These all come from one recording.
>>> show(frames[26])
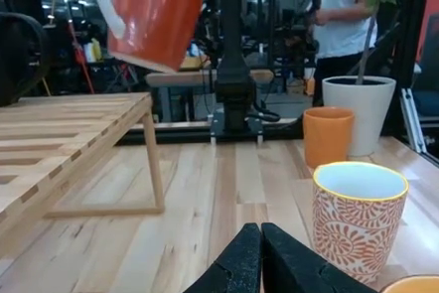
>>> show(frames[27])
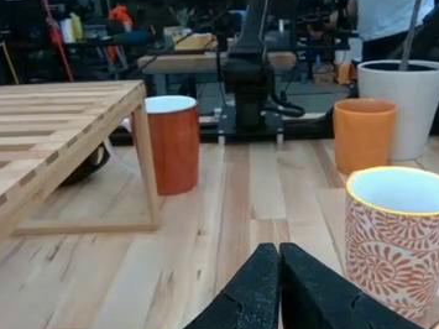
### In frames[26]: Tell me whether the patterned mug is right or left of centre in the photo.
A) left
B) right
B

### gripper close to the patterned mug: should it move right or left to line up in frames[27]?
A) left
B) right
B

